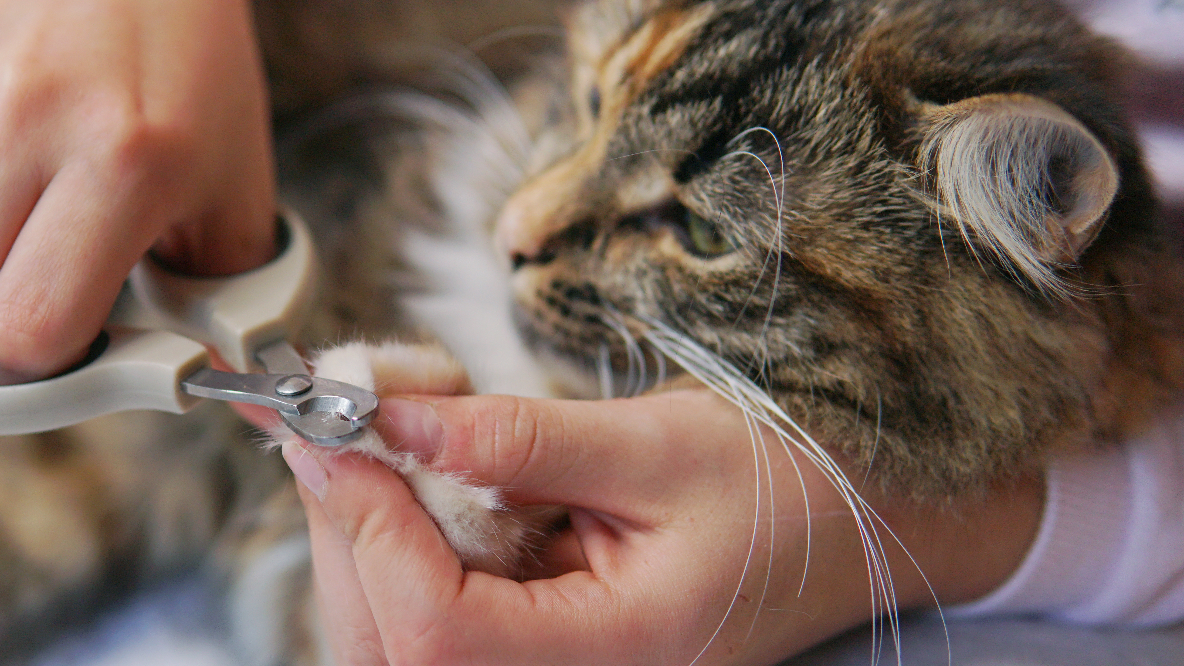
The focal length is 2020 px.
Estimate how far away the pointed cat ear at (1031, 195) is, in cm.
43.0
